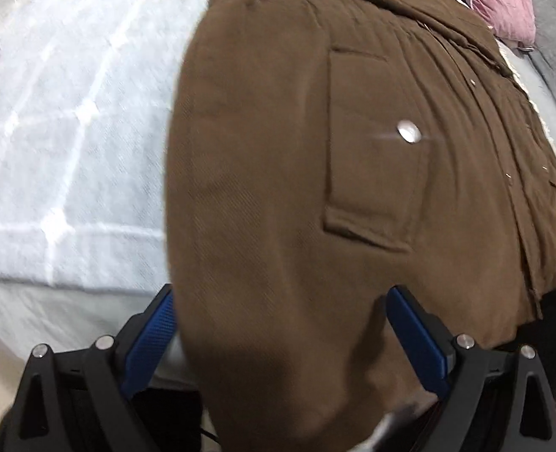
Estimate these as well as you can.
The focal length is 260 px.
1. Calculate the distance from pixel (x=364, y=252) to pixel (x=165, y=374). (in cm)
10.9
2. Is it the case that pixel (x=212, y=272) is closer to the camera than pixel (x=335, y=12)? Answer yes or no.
Yes.
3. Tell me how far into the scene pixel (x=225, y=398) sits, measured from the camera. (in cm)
9.4
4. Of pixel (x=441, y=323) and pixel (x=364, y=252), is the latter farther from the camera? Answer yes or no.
Yes.
